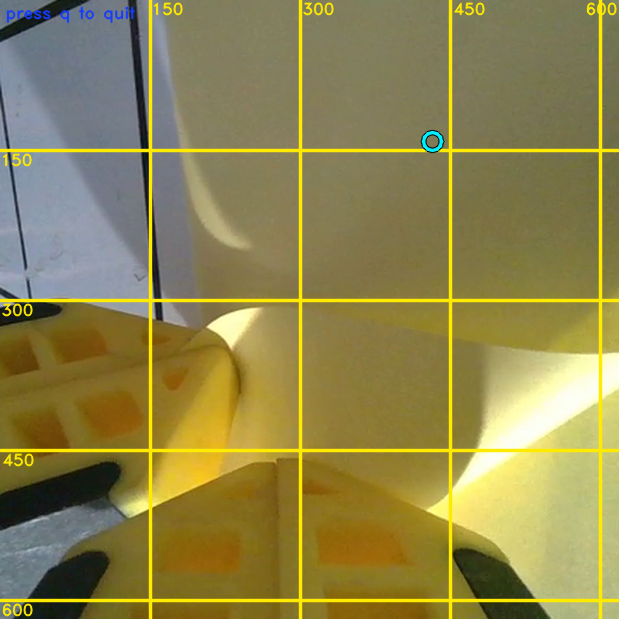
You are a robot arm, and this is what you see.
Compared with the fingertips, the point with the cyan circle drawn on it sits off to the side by 21 millimeters right.
